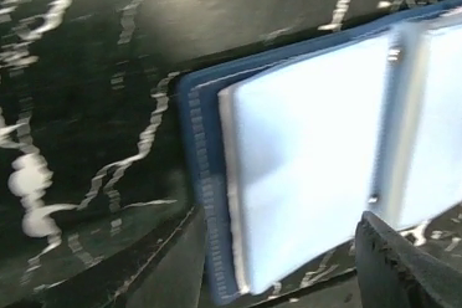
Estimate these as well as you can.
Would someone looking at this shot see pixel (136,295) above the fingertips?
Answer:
no
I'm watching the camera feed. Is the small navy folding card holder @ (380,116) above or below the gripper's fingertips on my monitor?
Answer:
above
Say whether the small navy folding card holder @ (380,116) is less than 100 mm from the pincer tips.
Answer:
yes
